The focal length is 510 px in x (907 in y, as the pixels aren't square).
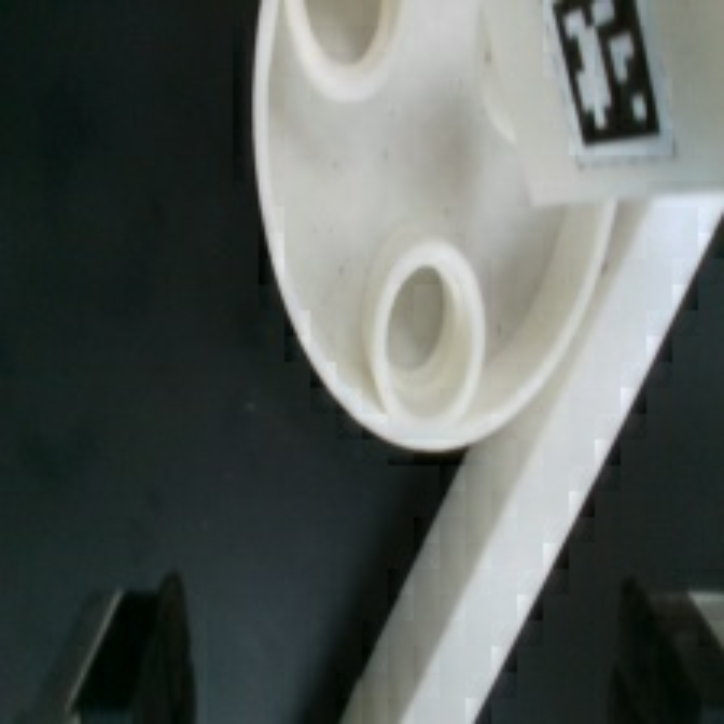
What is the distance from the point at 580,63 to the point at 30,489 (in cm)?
17.1

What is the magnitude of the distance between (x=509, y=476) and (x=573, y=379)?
2.5cm

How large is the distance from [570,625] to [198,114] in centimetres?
17.1

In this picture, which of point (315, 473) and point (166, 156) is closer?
point (166, 156)

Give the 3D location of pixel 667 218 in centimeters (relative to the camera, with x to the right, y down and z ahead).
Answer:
(8.7, -2.3, 14.9)

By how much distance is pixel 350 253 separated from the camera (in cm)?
15.6

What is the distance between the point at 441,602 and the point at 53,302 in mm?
130

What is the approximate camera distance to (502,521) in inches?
6.14

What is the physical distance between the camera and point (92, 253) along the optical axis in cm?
15.4

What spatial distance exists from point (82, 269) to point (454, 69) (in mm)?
117

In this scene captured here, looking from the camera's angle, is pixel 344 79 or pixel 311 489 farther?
pixel 311 489

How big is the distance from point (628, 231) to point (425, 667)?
9.6 centimetres

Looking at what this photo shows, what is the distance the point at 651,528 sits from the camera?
199 mm

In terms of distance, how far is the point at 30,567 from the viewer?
16.5 centimetres

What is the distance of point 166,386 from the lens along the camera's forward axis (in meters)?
0.163

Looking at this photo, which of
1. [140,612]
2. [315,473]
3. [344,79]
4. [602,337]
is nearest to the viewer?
[140,612]

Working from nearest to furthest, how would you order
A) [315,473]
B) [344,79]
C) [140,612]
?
[140,612] → [344,79] → [315,473]

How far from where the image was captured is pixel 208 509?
17.1 centimetres

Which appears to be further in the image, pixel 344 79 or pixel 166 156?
pixel 166 156

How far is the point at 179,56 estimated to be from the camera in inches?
5.87

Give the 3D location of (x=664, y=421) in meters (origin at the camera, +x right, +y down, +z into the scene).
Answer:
(0.112, 0.014, 0.193)

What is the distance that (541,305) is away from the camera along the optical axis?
0.530 ft

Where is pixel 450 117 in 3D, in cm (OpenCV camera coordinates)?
(2.6, -4.1, 15.6)
